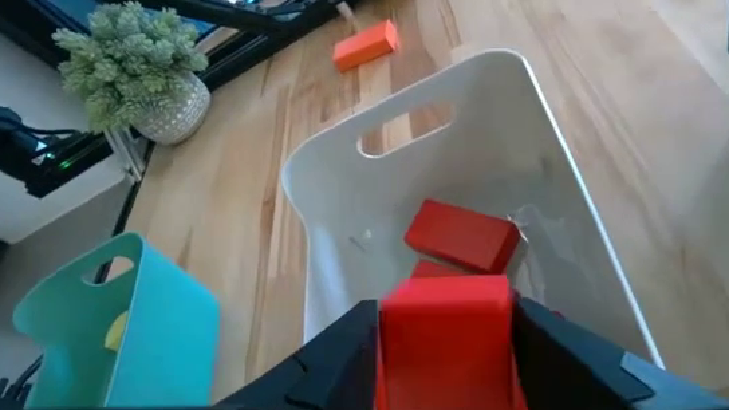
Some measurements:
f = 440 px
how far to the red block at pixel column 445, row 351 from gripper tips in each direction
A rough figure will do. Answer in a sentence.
Move 2 millimeters to the left, 1 millimeter down and 13 millimeters back.
